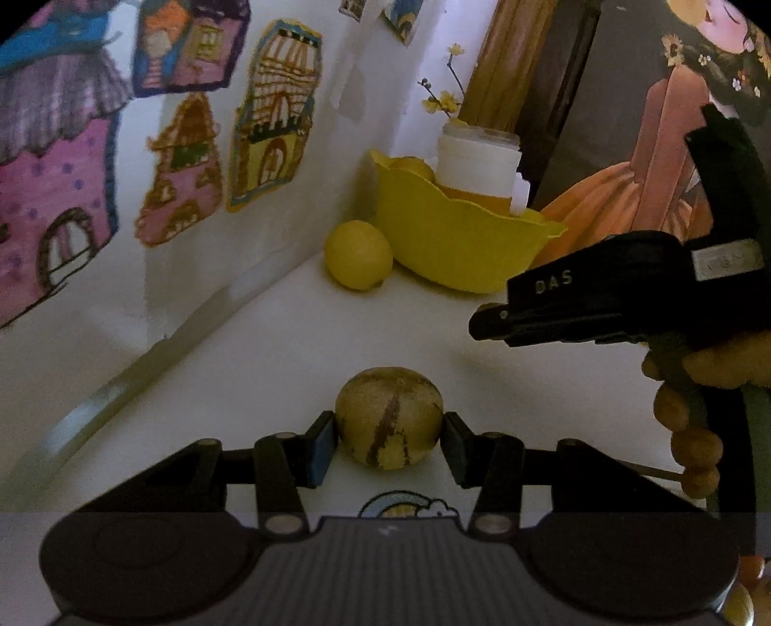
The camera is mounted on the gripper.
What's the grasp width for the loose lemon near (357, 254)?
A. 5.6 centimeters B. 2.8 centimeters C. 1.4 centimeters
A.
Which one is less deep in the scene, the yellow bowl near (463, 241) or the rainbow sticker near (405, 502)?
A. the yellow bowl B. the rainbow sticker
B.
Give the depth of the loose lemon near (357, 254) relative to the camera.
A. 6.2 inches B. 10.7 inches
B.
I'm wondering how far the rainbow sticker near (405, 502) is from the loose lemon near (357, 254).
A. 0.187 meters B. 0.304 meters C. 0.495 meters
A.
